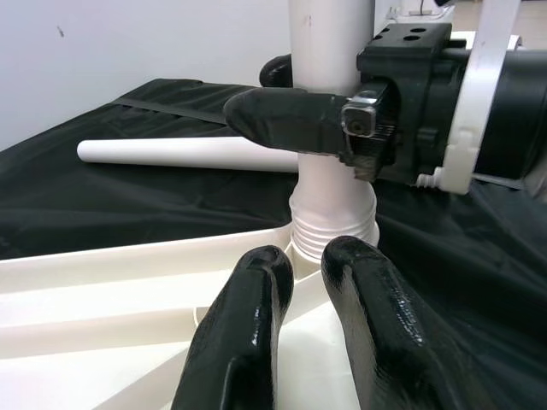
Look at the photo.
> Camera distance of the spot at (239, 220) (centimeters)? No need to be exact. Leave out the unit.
24
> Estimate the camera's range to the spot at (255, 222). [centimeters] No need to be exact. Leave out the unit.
24
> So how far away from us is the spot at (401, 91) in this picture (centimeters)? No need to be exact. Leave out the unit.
11
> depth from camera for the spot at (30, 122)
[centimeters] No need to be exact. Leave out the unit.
42
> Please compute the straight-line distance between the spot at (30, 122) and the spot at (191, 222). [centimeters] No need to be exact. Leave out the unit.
32
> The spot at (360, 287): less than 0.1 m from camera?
yes
